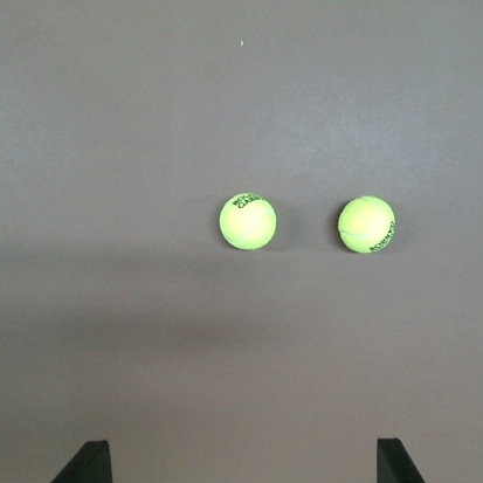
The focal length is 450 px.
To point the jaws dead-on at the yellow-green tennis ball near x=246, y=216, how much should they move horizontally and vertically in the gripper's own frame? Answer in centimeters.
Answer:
1.7 cm left, 9.3 cm up
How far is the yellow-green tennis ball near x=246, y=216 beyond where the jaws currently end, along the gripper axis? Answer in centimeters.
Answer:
~36.7 cm
